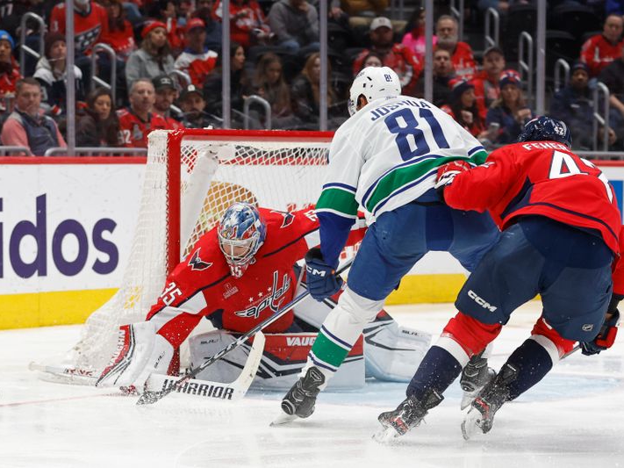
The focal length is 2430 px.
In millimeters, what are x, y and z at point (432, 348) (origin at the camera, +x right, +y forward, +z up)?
(352, 7118, -334)

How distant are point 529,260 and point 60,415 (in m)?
2.10

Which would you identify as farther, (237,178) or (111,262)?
(111,262)

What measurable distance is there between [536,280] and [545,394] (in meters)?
2.37

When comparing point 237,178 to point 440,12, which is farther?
point 440,12

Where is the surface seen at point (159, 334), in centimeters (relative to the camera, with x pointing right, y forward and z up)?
(-57, 900, -37)

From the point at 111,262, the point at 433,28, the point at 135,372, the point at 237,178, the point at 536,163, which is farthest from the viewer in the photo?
the point at 433,28

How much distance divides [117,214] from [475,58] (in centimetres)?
434

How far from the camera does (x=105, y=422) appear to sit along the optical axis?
26.0ft

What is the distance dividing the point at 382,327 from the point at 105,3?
537cm

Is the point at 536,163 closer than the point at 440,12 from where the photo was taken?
Yes

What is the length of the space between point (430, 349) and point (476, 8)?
1083 cm

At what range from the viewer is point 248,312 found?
9.23 meters

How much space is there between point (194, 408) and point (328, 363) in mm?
1000

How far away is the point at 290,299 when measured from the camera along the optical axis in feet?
31.1

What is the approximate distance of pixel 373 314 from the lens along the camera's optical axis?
303 inches

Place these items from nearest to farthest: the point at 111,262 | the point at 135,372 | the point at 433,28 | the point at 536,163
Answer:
the point at 536,163
the point at 135,372
the point at 111,262
the point at 433,28

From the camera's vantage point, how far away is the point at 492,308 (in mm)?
6954

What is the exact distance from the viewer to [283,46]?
15.4 meters

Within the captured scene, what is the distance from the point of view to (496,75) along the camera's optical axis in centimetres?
1689

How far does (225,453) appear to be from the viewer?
7011 mm

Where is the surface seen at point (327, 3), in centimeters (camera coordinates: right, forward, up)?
(10, 1534, 146)

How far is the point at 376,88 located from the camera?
802 centimetres
